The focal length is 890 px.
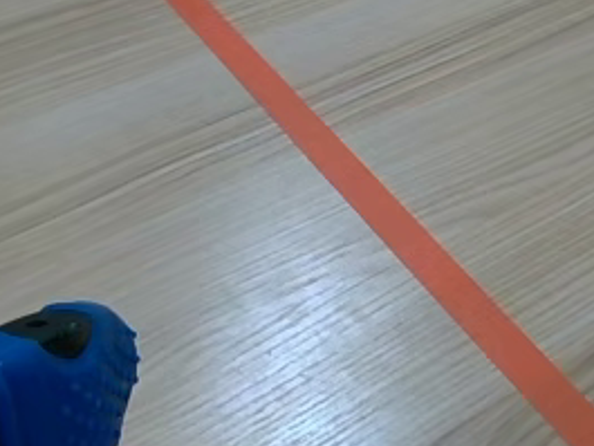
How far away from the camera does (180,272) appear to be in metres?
0.367

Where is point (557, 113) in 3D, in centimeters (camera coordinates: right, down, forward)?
(12.6, -5.3, 42.7)

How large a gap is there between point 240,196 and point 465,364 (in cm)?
12.5

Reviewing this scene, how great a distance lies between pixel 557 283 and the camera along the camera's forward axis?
362 mm

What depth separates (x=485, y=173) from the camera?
402 mm

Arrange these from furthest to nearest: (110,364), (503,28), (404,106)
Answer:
(503,28), (404,106), (110,364)

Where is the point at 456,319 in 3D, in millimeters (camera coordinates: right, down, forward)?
(64, 39, 350)

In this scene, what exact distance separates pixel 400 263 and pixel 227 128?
0.110 m

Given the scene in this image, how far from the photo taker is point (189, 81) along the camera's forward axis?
44.2 cm

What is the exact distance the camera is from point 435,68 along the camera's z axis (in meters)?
0.448

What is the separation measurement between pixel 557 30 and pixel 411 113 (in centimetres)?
10.4

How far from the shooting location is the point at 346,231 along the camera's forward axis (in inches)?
14.95

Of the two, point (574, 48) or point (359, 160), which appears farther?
point (574, 48)

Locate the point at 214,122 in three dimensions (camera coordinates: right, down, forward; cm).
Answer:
(-3.8, -4.7, 42.3)

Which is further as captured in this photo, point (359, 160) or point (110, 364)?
point (359, 160)

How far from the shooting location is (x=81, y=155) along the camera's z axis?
0.410 meters

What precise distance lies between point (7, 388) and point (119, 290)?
0.272 meters

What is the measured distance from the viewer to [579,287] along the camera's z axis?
1.181ft

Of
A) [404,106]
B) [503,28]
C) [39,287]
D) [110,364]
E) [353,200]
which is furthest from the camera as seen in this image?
[503,28]

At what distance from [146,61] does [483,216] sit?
0.609 ft

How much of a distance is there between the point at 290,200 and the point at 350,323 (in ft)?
0.228

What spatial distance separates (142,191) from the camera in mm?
396

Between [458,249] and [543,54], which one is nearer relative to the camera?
[458,249]
